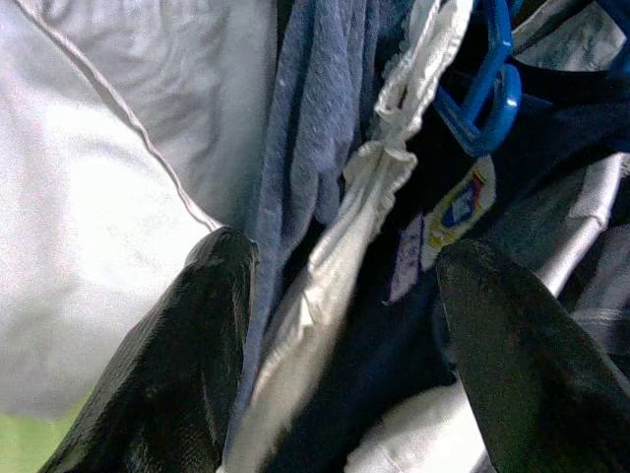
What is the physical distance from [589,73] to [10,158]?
0.892 feet

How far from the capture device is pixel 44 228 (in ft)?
0.545

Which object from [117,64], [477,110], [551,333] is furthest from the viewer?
[477,110]

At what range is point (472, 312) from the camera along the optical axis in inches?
3.37

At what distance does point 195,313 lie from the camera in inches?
2.59

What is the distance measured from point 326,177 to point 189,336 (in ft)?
0.493

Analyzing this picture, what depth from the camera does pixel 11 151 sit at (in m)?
0.152

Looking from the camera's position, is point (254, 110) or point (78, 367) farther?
point (254, 110)

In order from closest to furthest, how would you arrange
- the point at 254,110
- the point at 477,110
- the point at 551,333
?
the point at 551,333 < the point at 477,110 < the point at 254,110

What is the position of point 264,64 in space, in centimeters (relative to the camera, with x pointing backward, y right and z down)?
(-26.1, -3.3, -11.1)

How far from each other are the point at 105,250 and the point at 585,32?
355 millimetres

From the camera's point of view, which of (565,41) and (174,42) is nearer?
(174,42)

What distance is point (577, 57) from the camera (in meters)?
0.295

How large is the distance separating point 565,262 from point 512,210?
0.116ft

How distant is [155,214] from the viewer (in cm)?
19.3

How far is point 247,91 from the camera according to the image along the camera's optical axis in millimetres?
264

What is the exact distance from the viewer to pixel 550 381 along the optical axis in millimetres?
60

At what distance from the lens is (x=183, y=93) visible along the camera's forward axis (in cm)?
22.1

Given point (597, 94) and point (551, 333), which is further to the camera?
point (597, 94)

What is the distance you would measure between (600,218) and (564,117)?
0.176 feet

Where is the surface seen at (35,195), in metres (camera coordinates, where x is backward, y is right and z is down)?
(-0.161, -0.113, -0.016)

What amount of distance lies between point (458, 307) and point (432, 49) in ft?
0.483

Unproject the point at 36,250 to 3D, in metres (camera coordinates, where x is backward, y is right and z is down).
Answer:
(-0.168, -0.117, 0.007)
